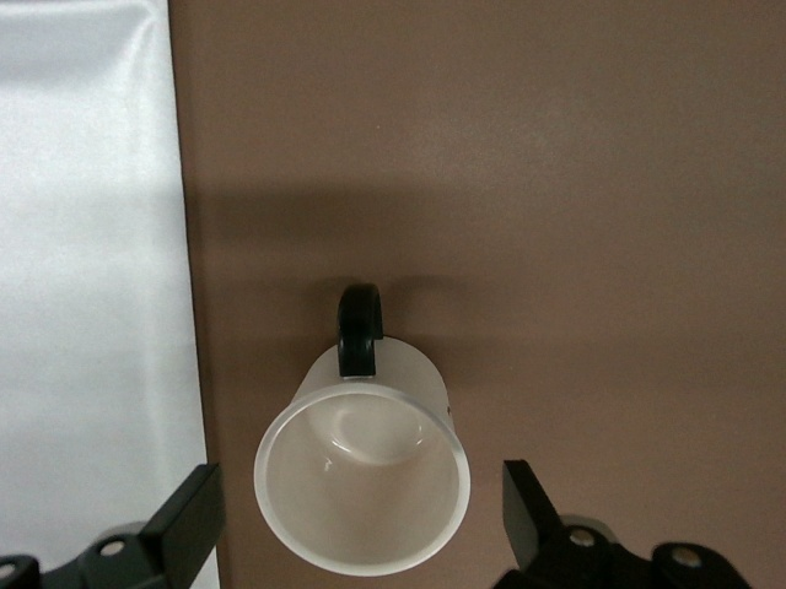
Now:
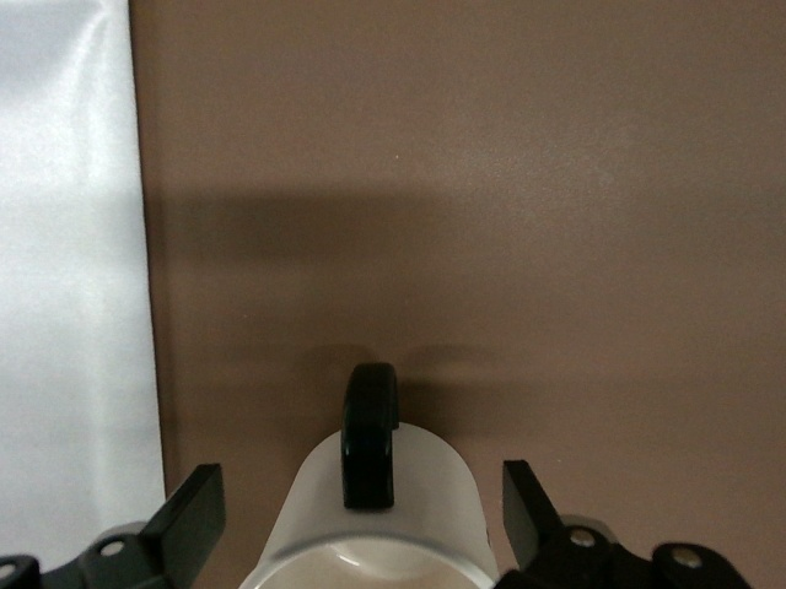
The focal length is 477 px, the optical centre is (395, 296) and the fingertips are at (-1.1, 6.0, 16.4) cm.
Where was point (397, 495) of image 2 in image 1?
[378, 372]
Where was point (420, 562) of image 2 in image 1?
[402, 449]
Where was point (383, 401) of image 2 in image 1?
[367, 306]
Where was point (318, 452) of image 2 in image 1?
[320, 361]
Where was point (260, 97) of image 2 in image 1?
[272, 87]
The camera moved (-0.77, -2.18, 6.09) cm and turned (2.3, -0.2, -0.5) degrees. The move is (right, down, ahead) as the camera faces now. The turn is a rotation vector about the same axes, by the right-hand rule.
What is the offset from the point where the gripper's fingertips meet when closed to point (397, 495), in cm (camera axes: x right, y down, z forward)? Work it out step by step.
Same point in image 1: (378, 372)
Lens distortion: small
With the camera's turn undone = (378, 372) rotated by (-2.3, 0.2, 0.5) degrees = (379, 392)
Disparity in y = 392 - 495 = -103 px
Pixels from centre = 392 - 296 = 96 px
Depth = (focal length · move down - pixels from centre · move ahead) / disparity = (477 · (-2.18) - 96 · 6.09) / (-103) = (-1039.86 - 584.64) / (-103) = -1624.5 / (-103) = 15.8 cm
Right of the camera = (x - centre x) · depth / focal length = (397 - 395) · 15.8 / 477 = 0.1 cm
Down from the camera = (y - centre y) · depth / focal length = (495 - 296) · 15.8 / 477 = 6.6 cm
Offset = (right, down, depth) - fingertips = (0.1, 6.6, 15.8) - (-1.1, 6.0, 16.4) = (1.2, 0.6, -0.6) cm
Between the fingers? yes
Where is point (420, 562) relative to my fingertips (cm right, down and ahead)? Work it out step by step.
Same point in image 1: (402, 449)
Lens distortion: small
With the camera's turn undone = (402, 449) rotated by (-2.3, 0.2, 0.5) degrees = (402, 470)
Disparity in y = 470 - 562 = -92 px
Pixels from centre = 470 - 296 = 174 px
Depth = (focal length · move down - pixels from centre · move ahead) / disparity = (477 · (-2.18) - 174 · 6.09) / (-92) = (-1039.86 - 1059.66) / (-92) = -2099.52 / (-92) = 22.8 cm
Right of the camera ≈ 1.2 cm
Down from the camera ≈ 12.9 cm
Offset = (right, down, depth) - fingertips = (1.2, 12.9, 22.8) - (-1.1, 6.0, 16.4) = (2.3, 6.9, 6.4) cm
Between the fingers? no
